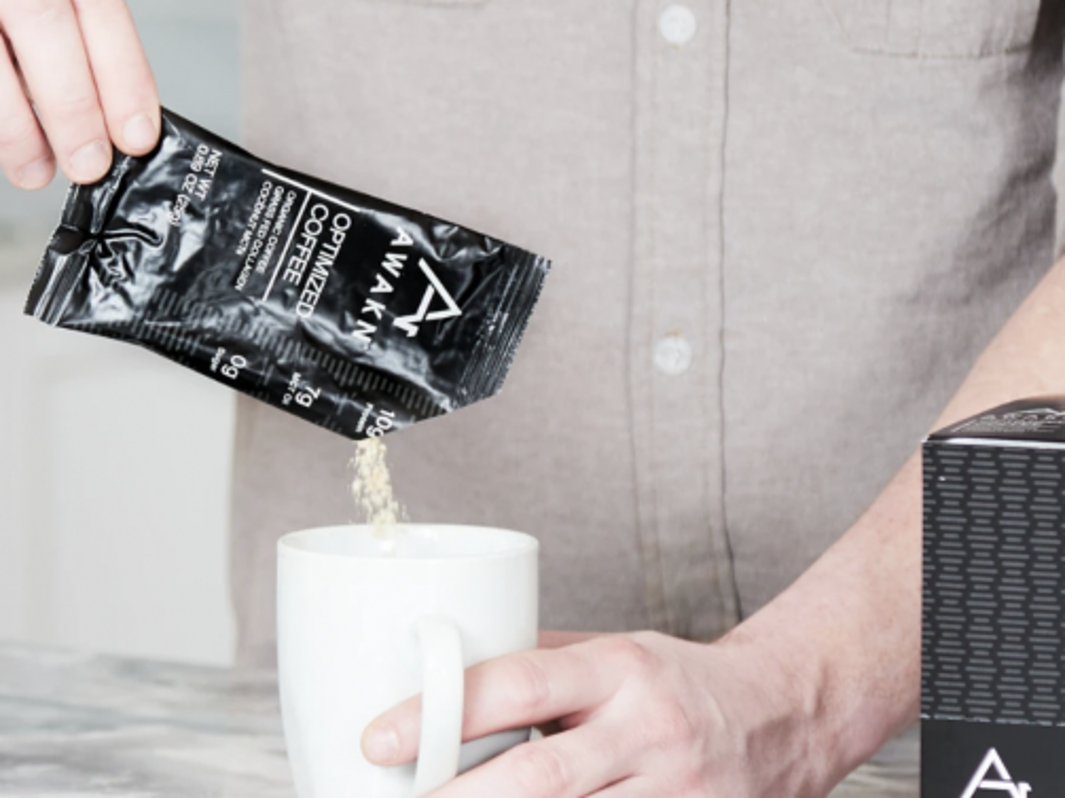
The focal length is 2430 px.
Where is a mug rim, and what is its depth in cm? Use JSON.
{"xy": [466, 528], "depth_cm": 80.9}
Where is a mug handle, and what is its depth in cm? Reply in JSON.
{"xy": [439, 703], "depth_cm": 70.4}
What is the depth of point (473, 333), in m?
0.860
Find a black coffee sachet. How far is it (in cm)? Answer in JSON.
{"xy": [289, 284], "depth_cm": 84.2}
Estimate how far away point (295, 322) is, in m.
0.841
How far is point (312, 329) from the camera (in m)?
0.841
